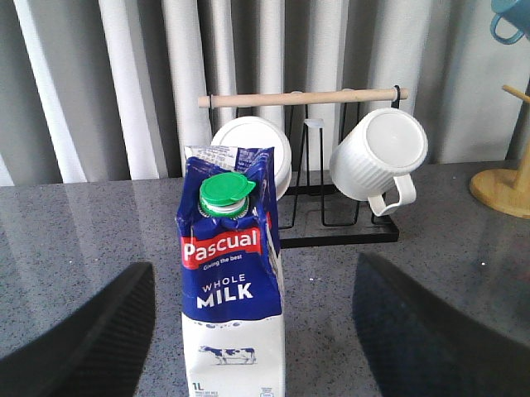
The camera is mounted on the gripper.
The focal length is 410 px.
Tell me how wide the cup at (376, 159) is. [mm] 112 millimetres
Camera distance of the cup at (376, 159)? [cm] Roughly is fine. 41 centimetres
